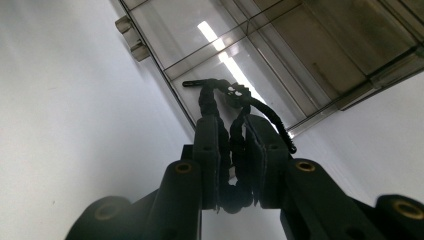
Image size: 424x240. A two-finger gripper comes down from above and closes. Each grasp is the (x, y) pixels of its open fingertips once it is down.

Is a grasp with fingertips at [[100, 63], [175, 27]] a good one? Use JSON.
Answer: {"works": true}

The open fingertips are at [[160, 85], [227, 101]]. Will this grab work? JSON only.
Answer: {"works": false, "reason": "misses"}

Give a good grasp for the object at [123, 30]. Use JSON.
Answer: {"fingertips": [[118, 58], [159, 35]]}

